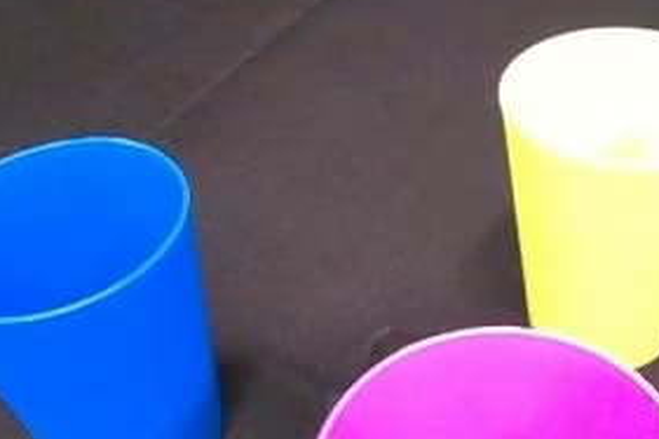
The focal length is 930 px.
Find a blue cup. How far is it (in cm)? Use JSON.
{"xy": [50, 261], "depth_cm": 24.4}
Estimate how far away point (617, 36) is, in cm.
25.0
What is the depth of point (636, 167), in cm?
20.7
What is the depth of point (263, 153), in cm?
36.4
